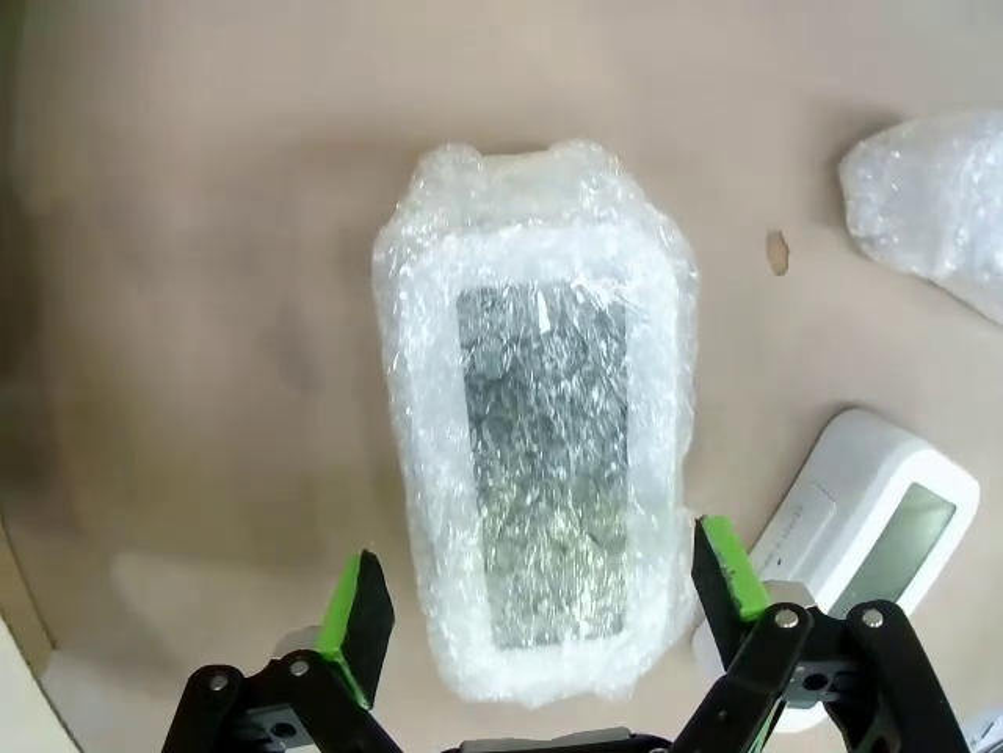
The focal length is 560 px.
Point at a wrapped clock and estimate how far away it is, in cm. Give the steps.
Position in the image: (533, 425)
Endpoints: (396, 428), (690, 420)
Size in pixels = √((690 - 396)² + (428 - 420)²) = 294 px
Real size ≈ 8.3 cm
Distance = focal length × real size / size in pixels = 560 × 8.3 / 294 = 15.8 cm
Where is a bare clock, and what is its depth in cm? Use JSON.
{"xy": [870, 535], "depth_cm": 18.1}
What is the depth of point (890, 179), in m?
0.150
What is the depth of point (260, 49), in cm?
15.9
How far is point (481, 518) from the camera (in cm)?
15.7
